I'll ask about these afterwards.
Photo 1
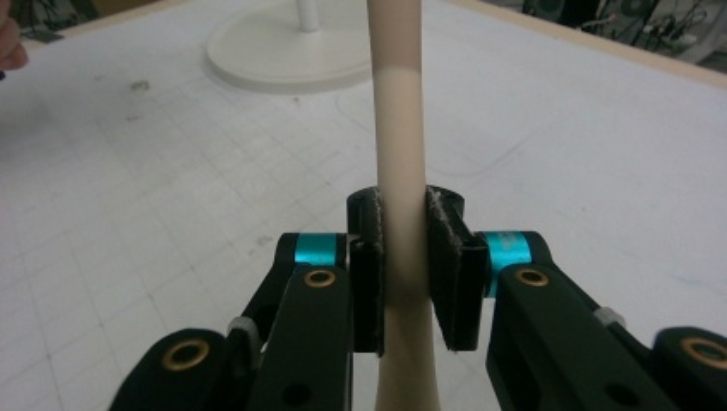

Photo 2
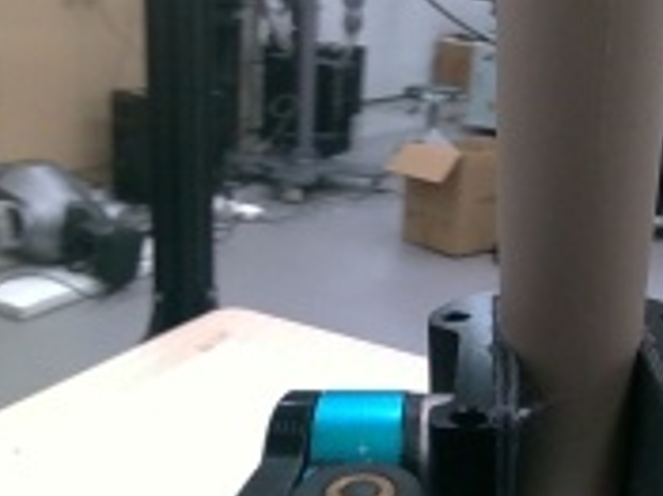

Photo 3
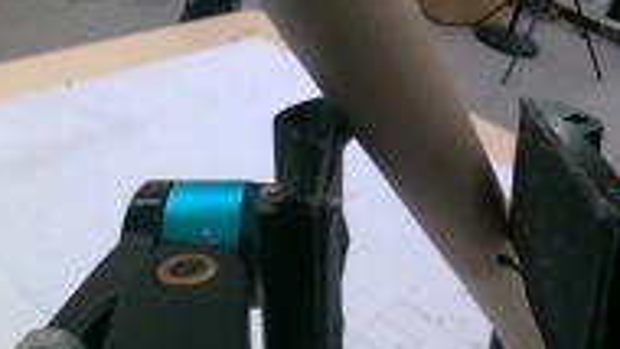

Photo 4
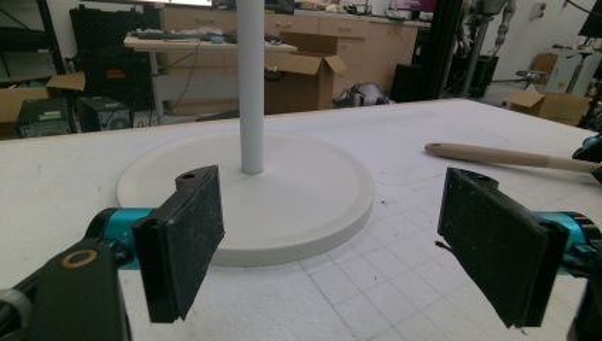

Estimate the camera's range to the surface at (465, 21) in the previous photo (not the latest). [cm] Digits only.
289.3

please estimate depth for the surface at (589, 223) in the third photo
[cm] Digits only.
7.6

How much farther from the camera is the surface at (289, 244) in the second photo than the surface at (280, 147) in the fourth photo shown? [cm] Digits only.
269.0

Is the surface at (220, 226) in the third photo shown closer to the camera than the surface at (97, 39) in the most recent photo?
yes

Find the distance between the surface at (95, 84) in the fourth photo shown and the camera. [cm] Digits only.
238.9

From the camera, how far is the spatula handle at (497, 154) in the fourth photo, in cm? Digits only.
33.7

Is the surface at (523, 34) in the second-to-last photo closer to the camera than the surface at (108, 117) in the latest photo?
no

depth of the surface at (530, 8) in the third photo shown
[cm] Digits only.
310.8

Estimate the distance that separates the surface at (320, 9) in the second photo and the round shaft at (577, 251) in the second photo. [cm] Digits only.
410.1

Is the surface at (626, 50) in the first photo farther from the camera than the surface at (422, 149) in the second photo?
no

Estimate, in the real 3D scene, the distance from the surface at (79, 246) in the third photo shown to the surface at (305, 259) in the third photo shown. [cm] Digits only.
29.8

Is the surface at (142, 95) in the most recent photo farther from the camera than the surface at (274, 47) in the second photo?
no

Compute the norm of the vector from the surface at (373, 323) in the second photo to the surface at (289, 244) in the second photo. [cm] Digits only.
74.1

